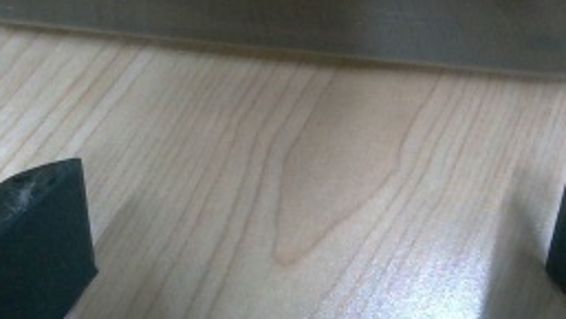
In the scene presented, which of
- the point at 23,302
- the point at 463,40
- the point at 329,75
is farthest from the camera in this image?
the point at 329,75

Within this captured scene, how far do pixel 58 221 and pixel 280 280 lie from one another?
0.141 feet

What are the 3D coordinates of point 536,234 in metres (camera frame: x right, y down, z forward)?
(0.053, 0.016, 0.100)

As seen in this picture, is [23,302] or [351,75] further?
[351,75]

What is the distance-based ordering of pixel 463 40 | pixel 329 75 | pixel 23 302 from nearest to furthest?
pixel 23 302 < pixel 463 40 < pixel 329 75

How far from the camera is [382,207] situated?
10.2 centimetres

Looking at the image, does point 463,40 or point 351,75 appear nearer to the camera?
point 463,40

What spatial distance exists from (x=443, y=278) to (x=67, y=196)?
0.072m

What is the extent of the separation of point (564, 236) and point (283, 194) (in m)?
0.053

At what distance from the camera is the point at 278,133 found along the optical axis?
0.358ft

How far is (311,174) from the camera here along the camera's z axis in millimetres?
105

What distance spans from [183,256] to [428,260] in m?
0.050

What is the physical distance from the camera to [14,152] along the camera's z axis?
0.106 metres

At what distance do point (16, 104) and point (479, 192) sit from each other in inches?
4.22

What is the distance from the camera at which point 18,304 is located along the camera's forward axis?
0.214ft

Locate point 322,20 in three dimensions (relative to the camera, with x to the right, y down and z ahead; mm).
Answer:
(8, -27, 94)

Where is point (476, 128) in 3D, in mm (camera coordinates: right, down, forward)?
(45, -7, 111)

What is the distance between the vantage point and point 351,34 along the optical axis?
97mm

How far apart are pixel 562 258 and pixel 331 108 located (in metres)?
0.056

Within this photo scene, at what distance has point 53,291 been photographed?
7.3cm

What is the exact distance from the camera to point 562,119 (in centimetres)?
11.2

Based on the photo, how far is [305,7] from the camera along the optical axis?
0.091m

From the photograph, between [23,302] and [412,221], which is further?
[412,221]
